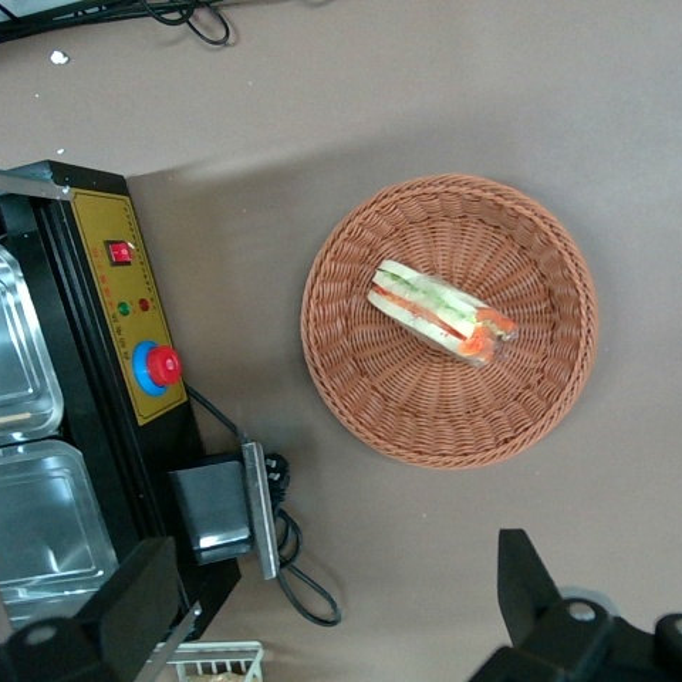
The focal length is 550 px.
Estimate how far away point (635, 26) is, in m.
0.53
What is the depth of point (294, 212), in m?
0.59
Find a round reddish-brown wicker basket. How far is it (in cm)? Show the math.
Pixel: (426, 408)
Edges: (345, 218), (553, 426)
Size in pixels = √((553 - 345)² + (426 - 218)²) = 294 px
Real size ≈ 29.1 cm
Depth = focal length × real size / size in pixels = 550 × 29.1 / 294 = 54.4 cm
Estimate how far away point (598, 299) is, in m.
0.58
